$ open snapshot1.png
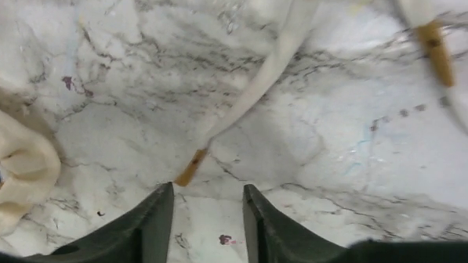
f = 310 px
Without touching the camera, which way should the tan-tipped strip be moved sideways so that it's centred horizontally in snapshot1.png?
left
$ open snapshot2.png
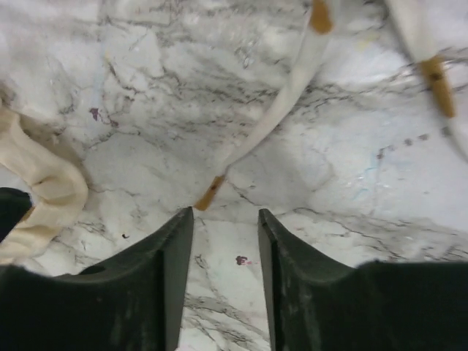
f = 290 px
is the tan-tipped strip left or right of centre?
right
